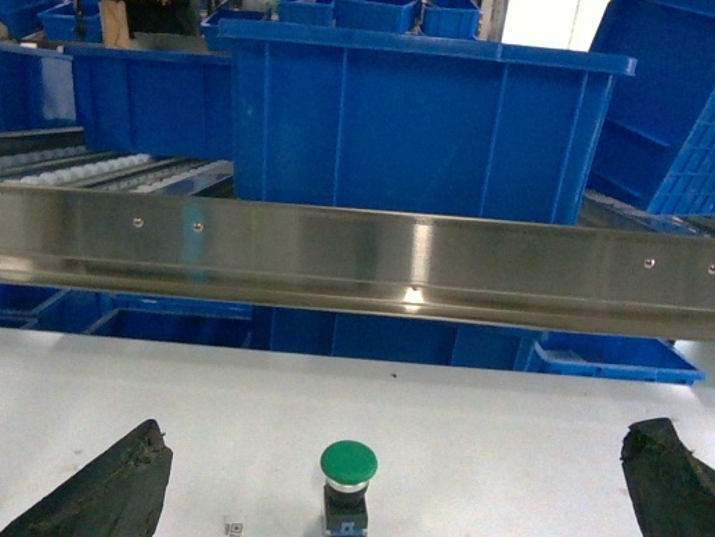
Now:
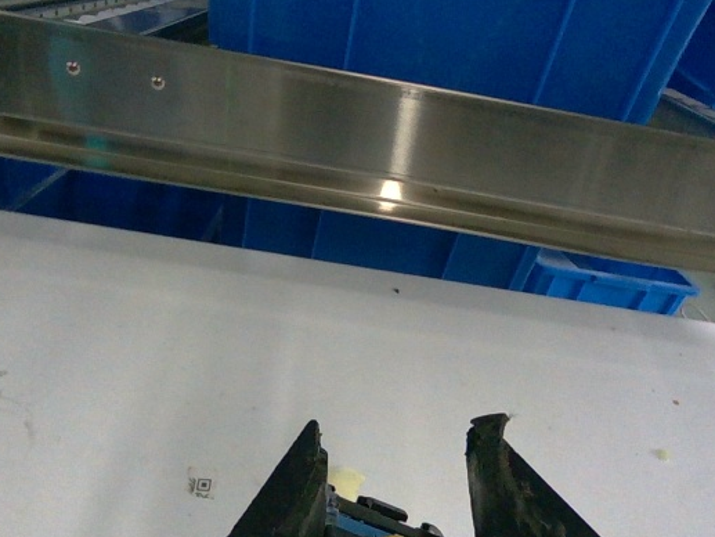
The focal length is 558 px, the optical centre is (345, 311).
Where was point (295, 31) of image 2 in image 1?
[295, 183]
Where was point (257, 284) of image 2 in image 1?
[278, 376]
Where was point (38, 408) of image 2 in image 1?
hidden
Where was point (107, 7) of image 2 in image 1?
[156, 178]
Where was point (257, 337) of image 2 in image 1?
[279, 416]
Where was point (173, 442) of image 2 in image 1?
[212, 497]
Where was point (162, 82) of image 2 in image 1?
[201, 226]
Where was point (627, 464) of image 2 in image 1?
[599, 503]
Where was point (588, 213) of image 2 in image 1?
[536, 296]
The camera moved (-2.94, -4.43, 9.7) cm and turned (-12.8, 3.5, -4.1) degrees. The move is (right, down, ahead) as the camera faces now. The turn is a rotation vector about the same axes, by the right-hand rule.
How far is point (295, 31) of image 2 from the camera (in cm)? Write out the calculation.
In image 1: (295, 183)
Lens distortion: small
With the camera's turn undone = (295, 183) rotated by (12.8, -3.5, 4.1) degrees = (270, 36)
Parallax in x = 270 − 295 = -25 px
Pixels from centre = 270 − 345 = -75 px
Depth = (focal length × move right − pixels from centre × move ahead) / parallax = (558 × (-2.94) − (-75) × 9.7) / (-25) = (-1640.52 − (-727.5)) / (-25) = -913.02 / (-25) = 36.5 cm
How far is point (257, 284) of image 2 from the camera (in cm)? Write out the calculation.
In image 1: (278, 376)
Lens distortion: small
With the camera's turn undone = (278, 376) rotated by (12.8, -3.5, 4.1) degrees = (243, 245)
Parallax in y = 245 − 284 = -39 px
Pixels from centre = 245 − 311 = -66 px
Depth = (focal length × move down − pixels from centre × move ahead) / parallax = (558 × (-4.43) − (-66) × 9.7) / (-39) = (-2471.94 − (-640.2)) / (-39) = -1831.74 / (-39) = 47.0 cm
